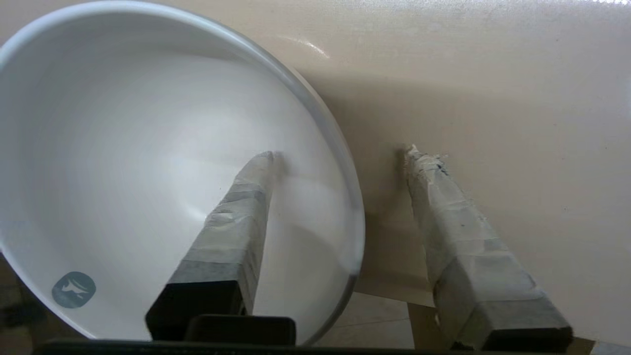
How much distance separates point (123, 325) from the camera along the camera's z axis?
14.1 centimetres

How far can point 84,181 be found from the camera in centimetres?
14.8

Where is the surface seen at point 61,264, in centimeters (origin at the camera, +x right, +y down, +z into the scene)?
(-11.8, 3.9, 14.3)

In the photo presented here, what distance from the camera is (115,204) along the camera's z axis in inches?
6.19

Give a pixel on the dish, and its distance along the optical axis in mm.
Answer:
[147, 147], 154 mm

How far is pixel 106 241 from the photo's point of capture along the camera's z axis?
0.511 ft

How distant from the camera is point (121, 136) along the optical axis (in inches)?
5.88

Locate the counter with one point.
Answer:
[492,98]

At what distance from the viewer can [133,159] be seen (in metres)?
0.154

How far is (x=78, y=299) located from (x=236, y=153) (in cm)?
9.6

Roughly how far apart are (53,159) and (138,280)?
6.8cm

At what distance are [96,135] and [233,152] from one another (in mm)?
62

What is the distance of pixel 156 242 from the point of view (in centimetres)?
16.5

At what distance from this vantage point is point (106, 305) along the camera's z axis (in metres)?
0.144

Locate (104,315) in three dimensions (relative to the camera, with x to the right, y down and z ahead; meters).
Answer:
(-0.096, 0.062, 0.141)

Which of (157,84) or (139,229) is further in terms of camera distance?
(139,229)
